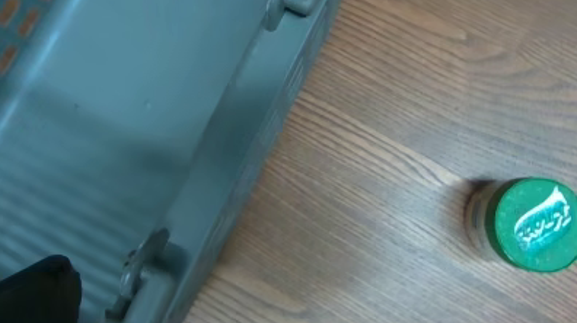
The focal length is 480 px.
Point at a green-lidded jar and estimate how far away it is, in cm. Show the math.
Position in the image: (525, 214)
Edges: (528, 178), (528, 269)
Size in pixels = 269 - 178 = 91 px
Physical size ≈ 6.2 cm
Distance = focal length × physical size / size in pixels = 480 × 6.2 / 91 = 32.7 cm
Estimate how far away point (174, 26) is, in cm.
43.6
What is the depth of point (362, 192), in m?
0.415
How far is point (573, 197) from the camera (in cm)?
32.7
